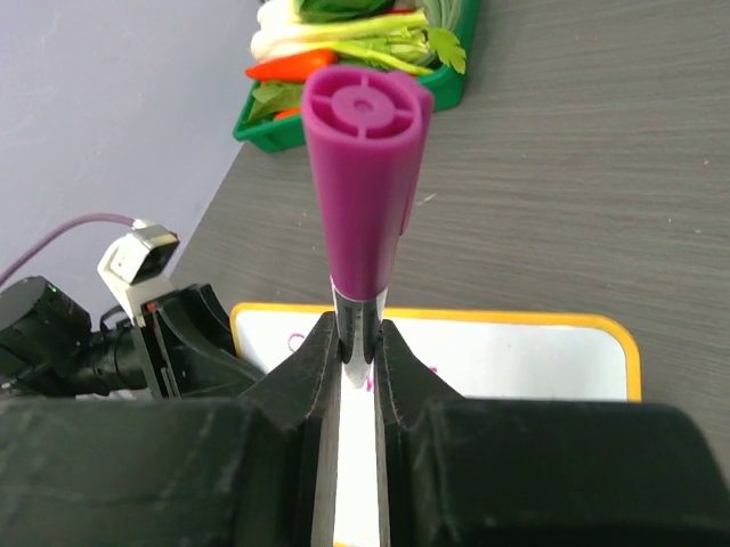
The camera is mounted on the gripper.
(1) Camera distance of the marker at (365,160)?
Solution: Depth: 5cm.
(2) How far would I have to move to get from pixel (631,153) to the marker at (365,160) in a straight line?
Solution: 43cm or so.
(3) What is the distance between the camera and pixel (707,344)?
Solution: 31cm or so.
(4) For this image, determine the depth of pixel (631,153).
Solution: About 40cm.
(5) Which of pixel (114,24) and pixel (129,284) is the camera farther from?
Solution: The farther one is pixel (114,24).
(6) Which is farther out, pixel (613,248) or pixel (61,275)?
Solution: I'd go with pixel (61,275).
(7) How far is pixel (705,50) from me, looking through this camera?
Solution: I'd say 40cm.
